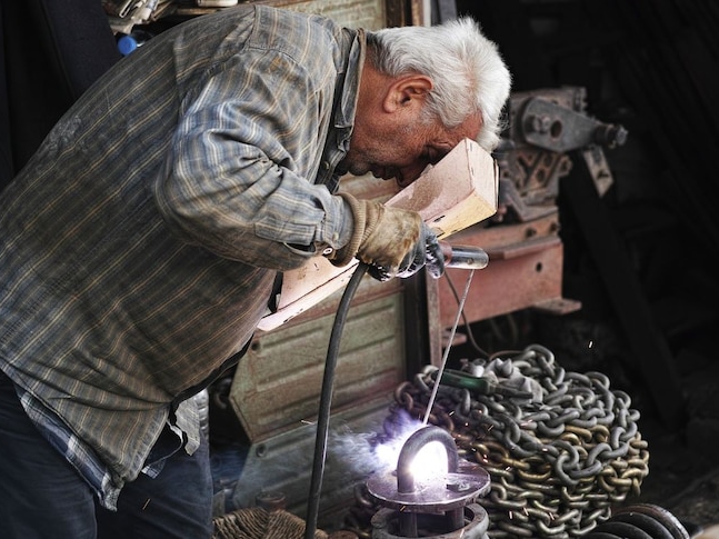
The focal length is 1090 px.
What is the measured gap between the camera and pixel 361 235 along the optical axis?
85.6 inches

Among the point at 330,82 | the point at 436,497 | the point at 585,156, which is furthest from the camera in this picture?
the point at 585,156

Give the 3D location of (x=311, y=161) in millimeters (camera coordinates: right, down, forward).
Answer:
(-103, -232, 2334)

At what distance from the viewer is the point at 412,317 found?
461cm

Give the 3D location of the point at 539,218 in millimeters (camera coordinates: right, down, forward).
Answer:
(828, -235, 4980)

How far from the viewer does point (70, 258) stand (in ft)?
7.57

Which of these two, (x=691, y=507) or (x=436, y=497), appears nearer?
(x=436, y=497)

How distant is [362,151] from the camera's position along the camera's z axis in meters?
2.49

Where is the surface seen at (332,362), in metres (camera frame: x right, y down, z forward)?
(-0.06, 0.21, 2.47)

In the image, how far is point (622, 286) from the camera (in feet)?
22.2

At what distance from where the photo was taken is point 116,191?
224cm

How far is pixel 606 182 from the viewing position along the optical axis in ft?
17.7

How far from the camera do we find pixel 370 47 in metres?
2.40

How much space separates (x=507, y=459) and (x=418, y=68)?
162cm

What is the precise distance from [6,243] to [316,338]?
2.06 m

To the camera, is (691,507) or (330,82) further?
(691,507)

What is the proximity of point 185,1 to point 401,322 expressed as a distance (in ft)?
5.65

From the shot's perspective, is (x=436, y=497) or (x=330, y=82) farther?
(x=436, y=497)

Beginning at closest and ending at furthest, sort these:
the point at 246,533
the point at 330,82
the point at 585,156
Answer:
the point at 330,82 < the point at 246,533 < the point at 585,156

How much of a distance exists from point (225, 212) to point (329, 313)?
2.33 meters

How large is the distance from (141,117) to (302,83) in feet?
1.14

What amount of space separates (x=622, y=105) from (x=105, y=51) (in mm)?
5001

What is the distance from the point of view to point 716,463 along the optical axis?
6.54 meters
